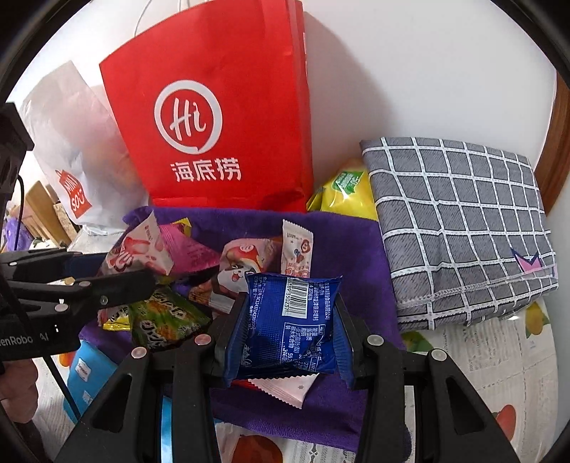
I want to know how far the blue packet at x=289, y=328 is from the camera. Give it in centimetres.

9.7

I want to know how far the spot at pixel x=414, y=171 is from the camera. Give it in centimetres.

22.3

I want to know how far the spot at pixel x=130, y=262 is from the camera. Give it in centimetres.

10.7

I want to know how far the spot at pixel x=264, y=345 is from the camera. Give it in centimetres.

9.3

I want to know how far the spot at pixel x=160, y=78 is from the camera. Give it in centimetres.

14.0

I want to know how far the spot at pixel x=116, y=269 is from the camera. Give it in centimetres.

10.4

